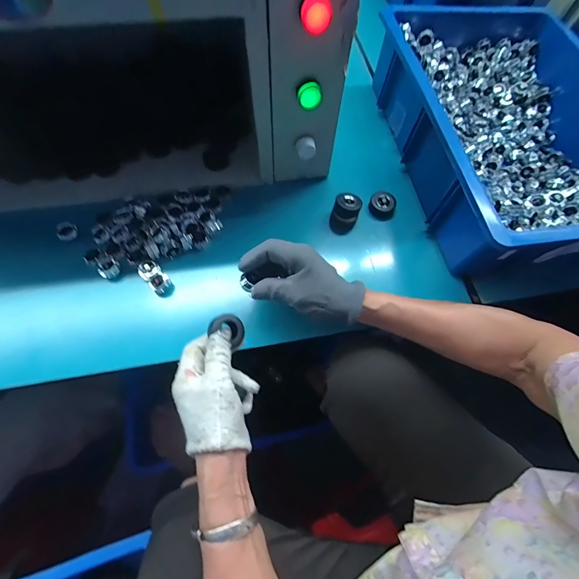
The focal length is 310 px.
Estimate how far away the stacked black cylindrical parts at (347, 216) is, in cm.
46.0
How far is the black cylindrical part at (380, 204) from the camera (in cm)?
47.5
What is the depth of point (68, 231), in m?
0.421
